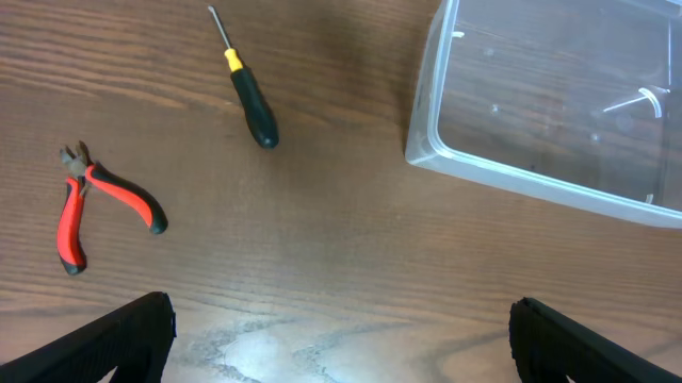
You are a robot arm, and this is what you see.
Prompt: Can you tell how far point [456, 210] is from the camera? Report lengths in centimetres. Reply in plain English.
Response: That's 34.3 cm.

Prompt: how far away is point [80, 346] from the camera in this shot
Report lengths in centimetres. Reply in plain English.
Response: Maybe 6.4 cm.

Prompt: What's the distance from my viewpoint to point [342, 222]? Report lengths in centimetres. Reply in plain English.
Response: 32.7 cm from the camera.

